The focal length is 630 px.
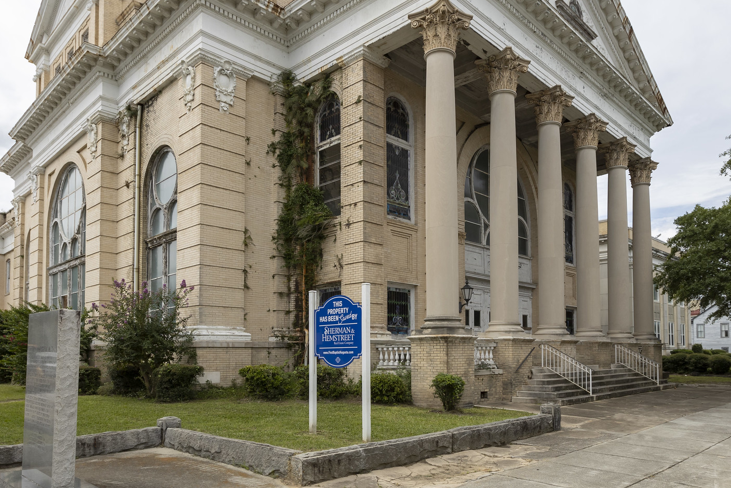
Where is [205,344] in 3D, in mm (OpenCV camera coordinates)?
(-4488, 2793, 17498)

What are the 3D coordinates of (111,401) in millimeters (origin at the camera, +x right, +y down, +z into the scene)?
(-6621, 4087, 16229)

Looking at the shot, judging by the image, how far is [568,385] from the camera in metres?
18.2

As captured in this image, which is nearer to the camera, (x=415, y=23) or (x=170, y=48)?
(x=415, y=23)

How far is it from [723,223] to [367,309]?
25570 mm

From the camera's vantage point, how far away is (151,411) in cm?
1382

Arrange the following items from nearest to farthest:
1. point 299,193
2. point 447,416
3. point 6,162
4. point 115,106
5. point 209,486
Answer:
point 209,486
point 447,416
point 299,193
point 115,106
point 6,162

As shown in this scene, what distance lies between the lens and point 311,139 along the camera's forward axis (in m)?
20.7

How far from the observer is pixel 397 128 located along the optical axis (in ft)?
67.9

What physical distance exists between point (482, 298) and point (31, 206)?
23992 millimetres

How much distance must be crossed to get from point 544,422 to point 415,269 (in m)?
8.95

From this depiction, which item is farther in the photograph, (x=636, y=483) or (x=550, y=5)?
(x=550, y=5)

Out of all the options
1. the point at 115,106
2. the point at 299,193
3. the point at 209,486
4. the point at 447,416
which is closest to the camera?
the point at 209,486

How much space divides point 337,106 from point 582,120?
387 inches

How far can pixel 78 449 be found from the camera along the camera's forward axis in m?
8.85

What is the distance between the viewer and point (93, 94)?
79.1 ft

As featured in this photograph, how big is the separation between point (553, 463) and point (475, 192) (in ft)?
53.0

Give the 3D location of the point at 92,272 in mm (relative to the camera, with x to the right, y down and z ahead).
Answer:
(-10370, 1075, 23520)

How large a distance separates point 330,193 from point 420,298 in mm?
4408

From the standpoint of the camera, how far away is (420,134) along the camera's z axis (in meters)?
20.9

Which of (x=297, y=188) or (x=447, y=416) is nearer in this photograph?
(x=447, y=416)

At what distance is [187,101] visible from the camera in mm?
19211

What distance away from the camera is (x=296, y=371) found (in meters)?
17.5
